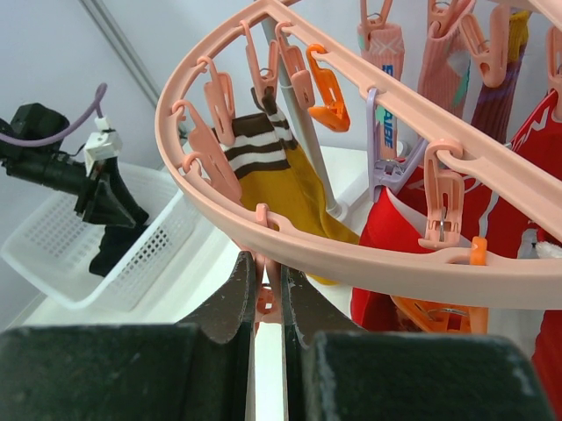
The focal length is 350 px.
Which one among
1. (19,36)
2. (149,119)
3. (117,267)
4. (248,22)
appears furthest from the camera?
(149,119)

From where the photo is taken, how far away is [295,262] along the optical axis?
124mm

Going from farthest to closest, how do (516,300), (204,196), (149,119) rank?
1. (149,119)
2. (204,196)
3. (516,300)

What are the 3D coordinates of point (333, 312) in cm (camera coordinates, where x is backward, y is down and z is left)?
(-8.6, 2.5, -1.3)

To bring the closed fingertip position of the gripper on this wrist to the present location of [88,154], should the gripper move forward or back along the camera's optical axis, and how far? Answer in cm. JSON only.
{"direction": "forward", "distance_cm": 37.8}

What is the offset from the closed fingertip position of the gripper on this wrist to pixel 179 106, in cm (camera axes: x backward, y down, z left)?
(-5.2, -8.3, 5.6)

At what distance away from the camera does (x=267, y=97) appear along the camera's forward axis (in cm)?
24.6

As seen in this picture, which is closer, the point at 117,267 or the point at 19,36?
the point at 117,267

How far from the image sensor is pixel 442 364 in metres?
0.033

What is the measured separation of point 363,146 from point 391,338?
639 mm

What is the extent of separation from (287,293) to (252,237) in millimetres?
35

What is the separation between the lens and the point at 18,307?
2.362ft

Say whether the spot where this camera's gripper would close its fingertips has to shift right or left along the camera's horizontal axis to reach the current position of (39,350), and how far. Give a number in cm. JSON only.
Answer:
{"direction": "left", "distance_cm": 2.0}

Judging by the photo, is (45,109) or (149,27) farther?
(149,27)

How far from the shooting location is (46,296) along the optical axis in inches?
26.86

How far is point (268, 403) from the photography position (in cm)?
41.5

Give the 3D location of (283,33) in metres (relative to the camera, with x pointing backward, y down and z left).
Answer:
(-0.241, -0.127, -0.002)

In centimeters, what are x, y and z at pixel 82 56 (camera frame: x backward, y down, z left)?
(-73.5, -34.0, 43.0)

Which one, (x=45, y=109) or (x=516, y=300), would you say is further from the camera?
(x=45, y=109)

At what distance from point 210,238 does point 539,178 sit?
565mm

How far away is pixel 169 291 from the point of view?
585 mm

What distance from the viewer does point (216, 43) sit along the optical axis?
238 mm

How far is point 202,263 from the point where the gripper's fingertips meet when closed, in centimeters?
47.5

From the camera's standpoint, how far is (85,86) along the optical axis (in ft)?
2.479

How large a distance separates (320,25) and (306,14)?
2.5cm

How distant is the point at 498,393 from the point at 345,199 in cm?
53.1

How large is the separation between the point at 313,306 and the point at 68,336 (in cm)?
6.3
